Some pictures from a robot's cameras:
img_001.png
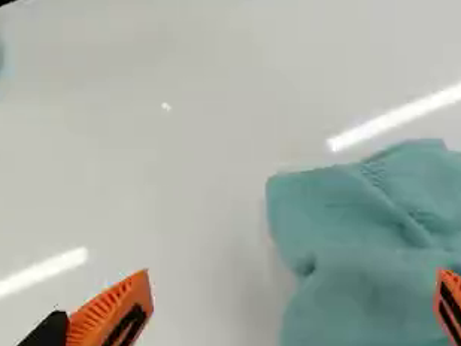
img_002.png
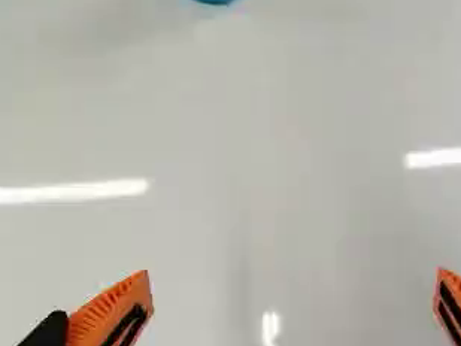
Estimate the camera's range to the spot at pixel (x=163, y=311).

roughly 32 cm

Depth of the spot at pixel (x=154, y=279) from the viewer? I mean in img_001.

roughly 33 cm

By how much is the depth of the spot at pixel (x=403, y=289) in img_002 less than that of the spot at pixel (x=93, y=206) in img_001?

10 cm

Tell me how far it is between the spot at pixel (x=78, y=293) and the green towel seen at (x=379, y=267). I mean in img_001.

roughly 27 cm

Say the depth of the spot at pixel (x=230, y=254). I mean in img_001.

roughly 33 cm

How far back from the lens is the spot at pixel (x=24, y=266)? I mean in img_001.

roughly 37 cm

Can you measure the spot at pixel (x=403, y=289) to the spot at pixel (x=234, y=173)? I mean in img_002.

roughly 19 cm

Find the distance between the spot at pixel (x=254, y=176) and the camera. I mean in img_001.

roughly 35 cm

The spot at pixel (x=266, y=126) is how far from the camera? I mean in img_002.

roughly 37 cm

